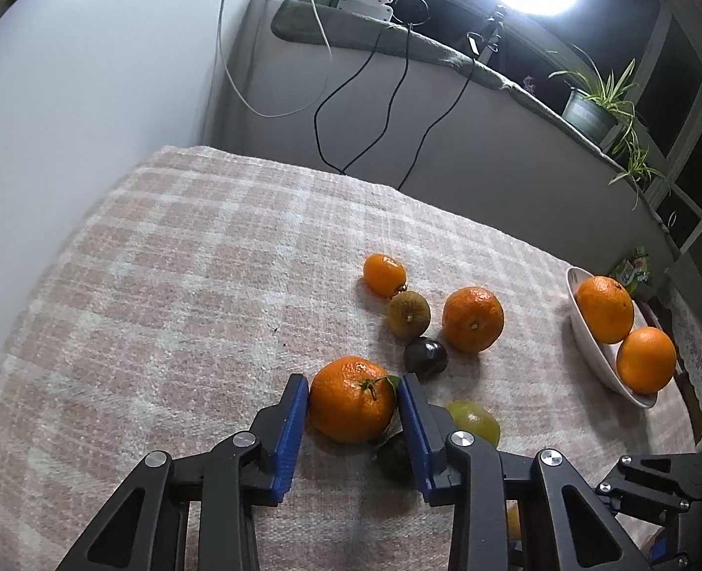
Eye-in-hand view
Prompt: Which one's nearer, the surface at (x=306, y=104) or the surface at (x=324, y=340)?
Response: surface at (x=324, y=340)

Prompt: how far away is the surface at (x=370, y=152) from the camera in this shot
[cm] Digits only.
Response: 52.5

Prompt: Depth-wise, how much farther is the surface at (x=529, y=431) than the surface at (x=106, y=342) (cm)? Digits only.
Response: 4.0

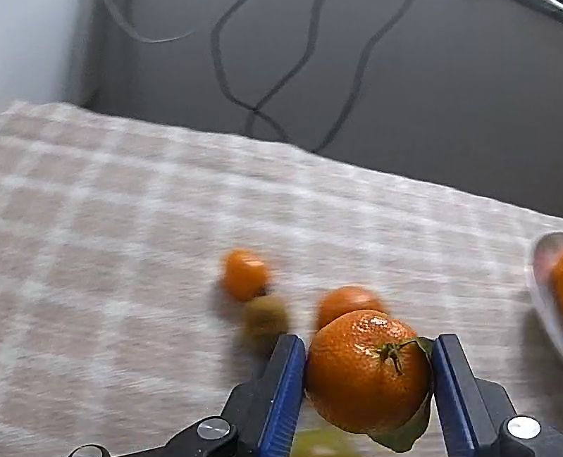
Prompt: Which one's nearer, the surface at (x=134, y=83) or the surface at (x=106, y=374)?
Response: surface at (x=106, y=374)

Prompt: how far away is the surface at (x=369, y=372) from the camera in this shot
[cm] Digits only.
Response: 10.6

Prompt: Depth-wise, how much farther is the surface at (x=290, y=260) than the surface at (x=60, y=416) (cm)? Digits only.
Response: 10.0

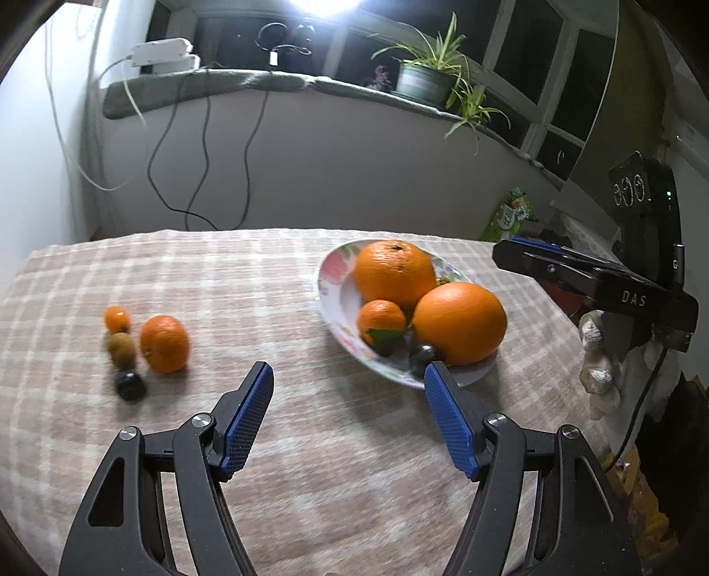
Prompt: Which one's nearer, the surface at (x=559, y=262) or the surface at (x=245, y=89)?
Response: surface at (x=559, y=262)

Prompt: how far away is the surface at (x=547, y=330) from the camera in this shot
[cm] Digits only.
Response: 31.2

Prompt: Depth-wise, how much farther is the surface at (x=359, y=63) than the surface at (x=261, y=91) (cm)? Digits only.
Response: 53.8

